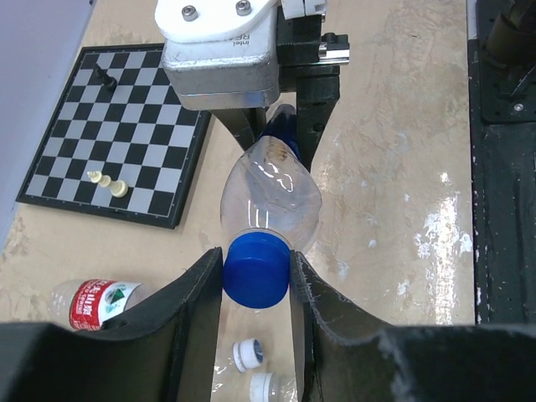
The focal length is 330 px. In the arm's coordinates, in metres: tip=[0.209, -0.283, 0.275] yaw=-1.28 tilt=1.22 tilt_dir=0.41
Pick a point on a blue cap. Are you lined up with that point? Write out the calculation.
Blue cap: pixel (257, 263)
Where the gripper would land, going straight down: (255, 257)
Gap right in the picture ≈ 0.006 m
Gap up in the picture ≈ -0.005 m
Picture right, in the arm's axes = (cos(yaw), sin(yaw)) = (cos(-1.28), sin(-1.28)) = (0.287, -0.958)
Picture up, in the arm's axes = (-sin(yaw), cos(yaw)) = (0.958, 0.287)
Move = gap right × picture right + gap up × picture up = 0.006 × (0.287, -0.958) + (-0.005) × (0.958, 0.287) = (-0.003, -0.007) m
New position = tip + move = (0.209, -0.283) + (-0.003, -0.007) = (0.206, -0.290) m
Length of the move = √((-0.003)² + (-0.007)²) = 0.008 m
Lined up (within 0.02 m)? 0.008 < 0.02, so yes
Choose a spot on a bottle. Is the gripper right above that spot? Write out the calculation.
Bottle: pixel (270, 205)
Where the gripper would land, going straight down: (255, 257)
Gap right in the picture ≈ 0.004 m
Gap up in the picture ≈ 0.028 m
Picture right, in the arm's axes = (cos(yaw), sin(yaw)) = (cos(-1.28), sin(-1.28)) = (0.287, -0.958)
Picture up, in the arm's axes = (-sin(yaw), cos(yaw)) = (0.958, 0.287)
Move = gap right × picture right + gap up × picture up = 0.004 × (0.287, -0.958) + 0.028 × (0.958, 0.287) = (0.028, 0.004) m
New position = tip + move = (0.209, -0.283) + (0.028, 0.004) = (0.237, -0.279) m
Length of the move = √(0.028² + 0.004²) = 0.028 m
Lined up (within 0.02 m)? 0.028 ≥ 0.02, so no
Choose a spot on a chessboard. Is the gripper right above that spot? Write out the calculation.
Chessboard: pixel (131, 133)
Where the gripper would land, going straight down: (255, 257)
Gap right in the picture ≈ -0.294 m
Gap up in the picture ≈ 0.257 m
Picture right, in the arm's axes = (cos(yaw), sin(yaw)) = (cos(-1.28), sin(-1.28)) = (0.287, -0.958)
Picture up, in the arm's axes = (-sin(yaw), cos(yaw)) = (0.958, 0.287)
Move = gap right × picture right + gap up × picture up = -0.294 × (0.287, -0.958) + 0.257 × (0.958, 0.287) = (0.162, 0.355) m
New position = tip + move = (0.209, -0.283) + (0.162, 0.355) = (0.371, 0.072) m
Length of the move = √(0.162² + 0.355²) = 0.390 m
Lined up (within 0.02 m)? 0.390 ≥ 0.02, so no
